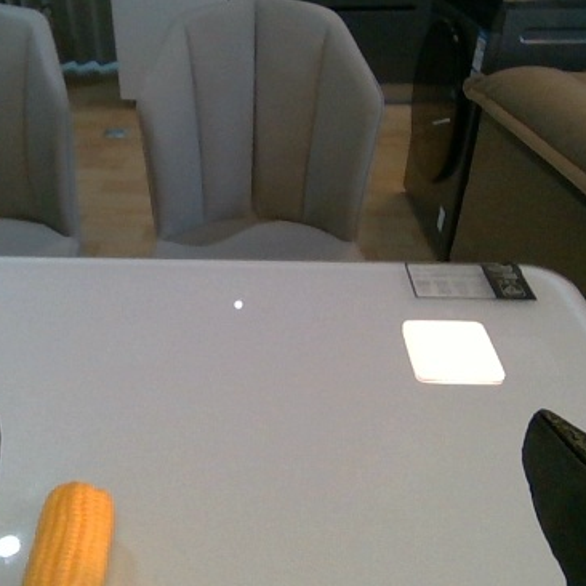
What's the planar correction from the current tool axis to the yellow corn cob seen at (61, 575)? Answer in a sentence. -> In the gripper's frame, pointing the fingers straight at the yellow corn cob seen at (61, 575) calls for a shift of 98 millimetres to the left and 278 millimetres down.
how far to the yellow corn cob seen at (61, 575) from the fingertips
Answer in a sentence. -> From the fingertips, the distance to the yellow corn cob seen at (61, 575) comes to 341 millimetres.
